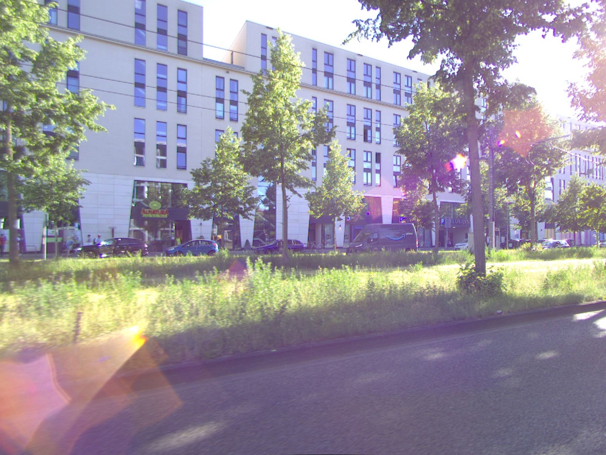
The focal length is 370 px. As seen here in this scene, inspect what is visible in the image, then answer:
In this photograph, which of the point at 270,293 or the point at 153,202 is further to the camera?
the point at 153,202

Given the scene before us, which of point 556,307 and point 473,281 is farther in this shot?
point 473,281

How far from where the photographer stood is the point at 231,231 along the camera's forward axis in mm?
42499

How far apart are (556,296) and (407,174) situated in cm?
1544

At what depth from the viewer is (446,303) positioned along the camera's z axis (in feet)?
20.3

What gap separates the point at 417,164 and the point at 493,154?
12.0 m

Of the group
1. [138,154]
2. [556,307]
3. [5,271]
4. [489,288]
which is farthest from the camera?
[138,154]

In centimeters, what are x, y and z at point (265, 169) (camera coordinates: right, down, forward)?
(-176, -265, 1801)

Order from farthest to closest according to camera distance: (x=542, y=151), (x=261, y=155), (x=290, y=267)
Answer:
(x=542, y=151)
(x=261, y=155)
(x=290, y=267)

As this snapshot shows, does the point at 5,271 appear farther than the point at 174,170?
No

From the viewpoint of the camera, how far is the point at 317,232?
48.2 meters

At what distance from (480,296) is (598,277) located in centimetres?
649

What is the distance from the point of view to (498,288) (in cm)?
763

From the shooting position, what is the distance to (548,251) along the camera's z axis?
80.6 ft

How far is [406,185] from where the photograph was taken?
2260 cm

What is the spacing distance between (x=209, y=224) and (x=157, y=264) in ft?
91.5

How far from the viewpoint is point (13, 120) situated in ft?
46.1

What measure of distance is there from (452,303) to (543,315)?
2043 mm

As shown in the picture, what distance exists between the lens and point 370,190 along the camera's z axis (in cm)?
5077

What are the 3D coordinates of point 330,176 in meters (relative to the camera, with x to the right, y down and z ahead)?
(2.39, -4.27, 32.41)

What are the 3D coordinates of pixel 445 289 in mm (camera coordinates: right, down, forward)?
(3019, 1268, 7684)

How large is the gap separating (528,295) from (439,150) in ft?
47.6

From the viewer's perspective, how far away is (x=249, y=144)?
18.3 meters
